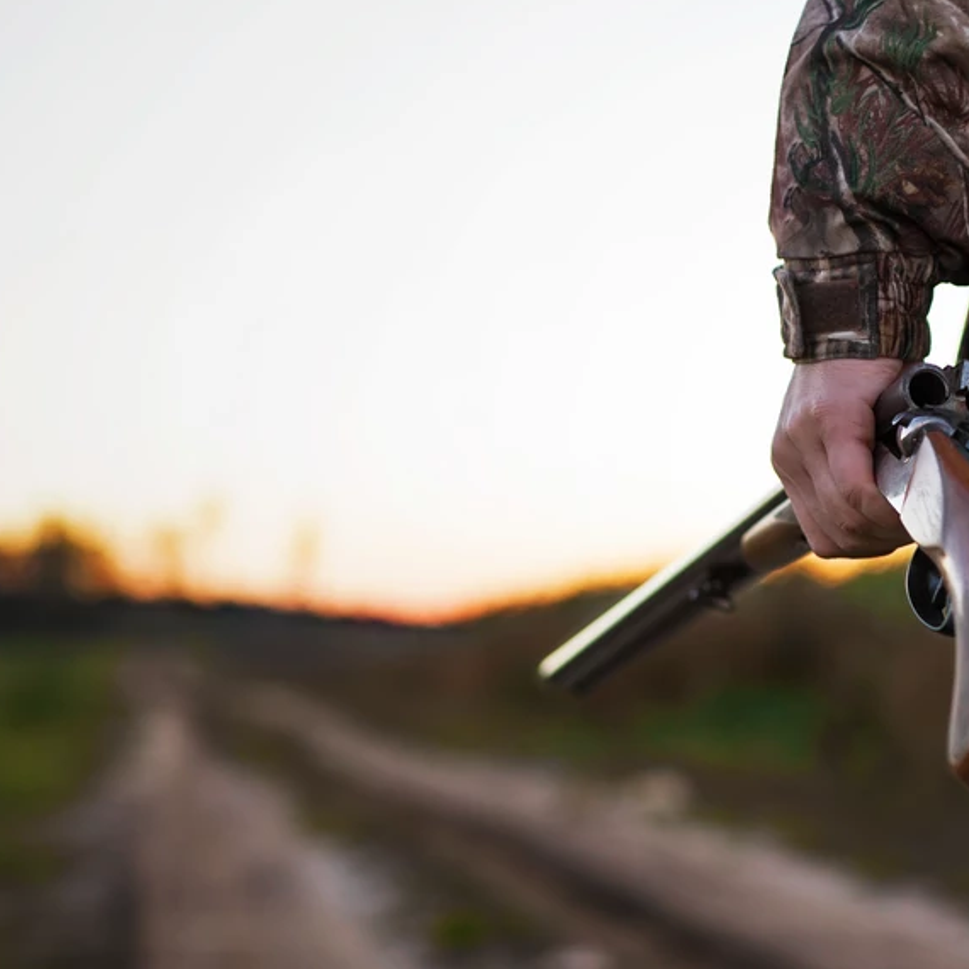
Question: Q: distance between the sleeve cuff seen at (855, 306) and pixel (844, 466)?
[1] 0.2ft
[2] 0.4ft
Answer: [2]

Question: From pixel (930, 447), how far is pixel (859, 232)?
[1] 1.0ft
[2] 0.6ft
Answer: [2]

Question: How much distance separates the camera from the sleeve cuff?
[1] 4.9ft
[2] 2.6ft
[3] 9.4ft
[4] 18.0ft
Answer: [1]

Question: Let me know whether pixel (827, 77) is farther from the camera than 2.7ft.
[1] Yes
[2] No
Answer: [1]

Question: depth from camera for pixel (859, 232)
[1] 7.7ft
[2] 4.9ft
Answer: [2]

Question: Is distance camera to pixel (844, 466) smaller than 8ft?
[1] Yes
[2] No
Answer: [1]

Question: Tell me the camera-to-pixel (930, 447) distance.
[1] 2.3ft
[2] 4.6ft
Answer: [2]

